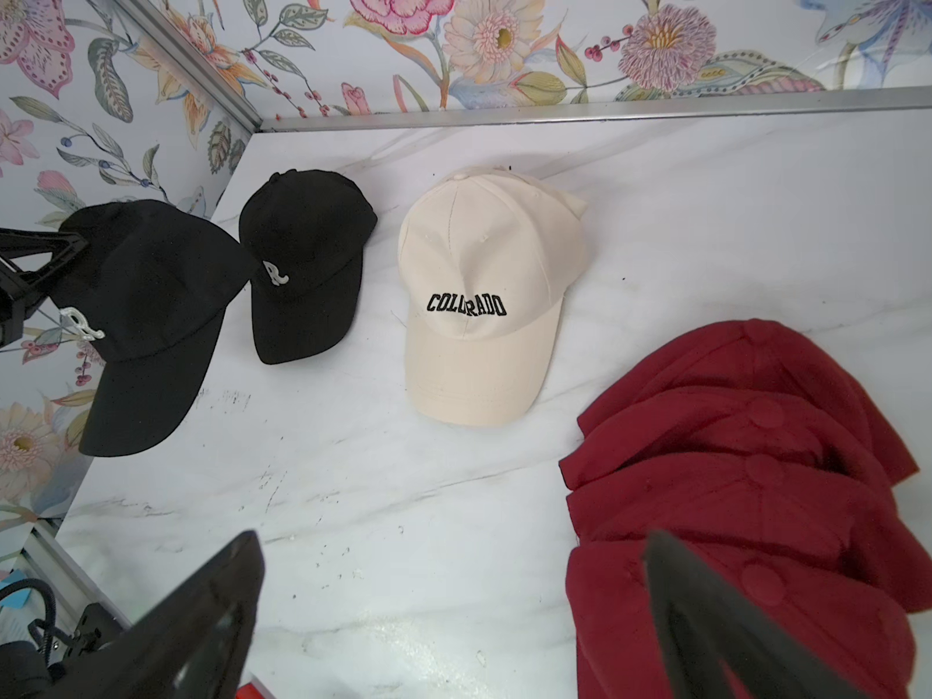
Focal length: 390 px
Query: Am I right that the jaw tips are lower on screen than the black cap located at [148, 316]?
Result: yes
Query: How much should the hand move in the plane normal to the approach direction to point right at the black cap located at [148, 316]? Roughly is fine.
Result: left by 11 inches; down by 2 inches
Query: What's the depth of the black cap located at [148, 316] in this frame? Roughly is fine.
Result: 14 inches
